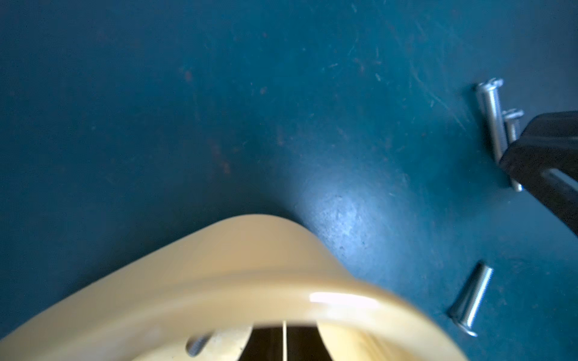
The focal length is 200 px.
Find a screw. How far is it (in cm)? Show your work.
Position in the image: (468, 302)
Edge pixels: (461, 329), (478, 263)
Span in pixels = sqrt((478 - 461)^2 + (329 - 263)^2) = 68 px
Real span ≈ 3.8 cm
Depth = focal length * real span / span in pixels = 200 * 3.8 / 68 = 11.2 cm
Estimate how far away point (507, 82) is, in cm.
9.7
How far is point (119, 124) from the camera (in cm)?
7.7
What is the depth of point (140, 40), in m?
0.074
